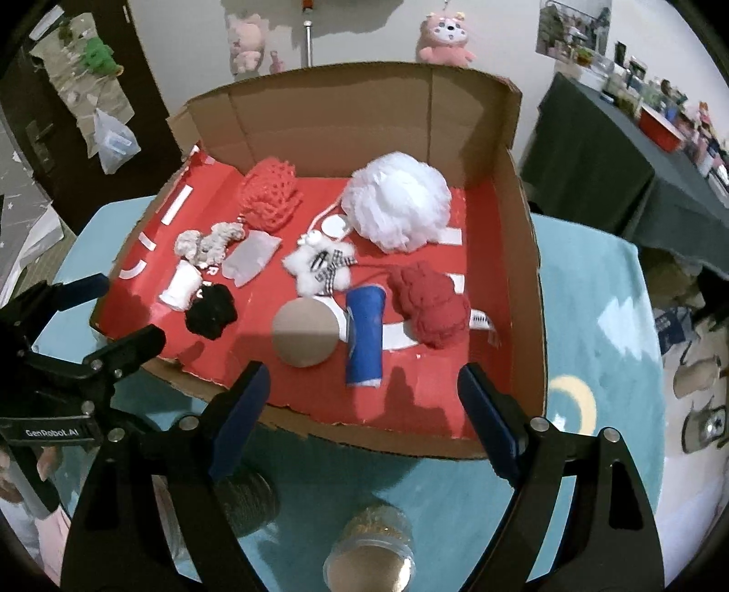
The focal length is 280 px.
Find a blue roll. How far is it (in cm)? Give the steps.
Pixel: (365, 303)
Edges: (348, 335), (382, 336)
Size in pixels = sqrt((382 - 348)^2 + (336 - 335)^2) = 34 px
Actual size ≈ 2.4 cm
Distance = focal length * actual size / size in pixels = 280 * 2.4 / 34 = 19.8 cm
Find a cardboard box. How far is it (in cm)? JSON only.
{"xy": [327, 120], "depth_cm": 24.6}
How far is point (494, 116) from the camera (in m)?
0.200
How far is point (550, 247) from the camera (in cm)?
24.2
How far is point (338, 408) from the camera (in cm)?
18.1
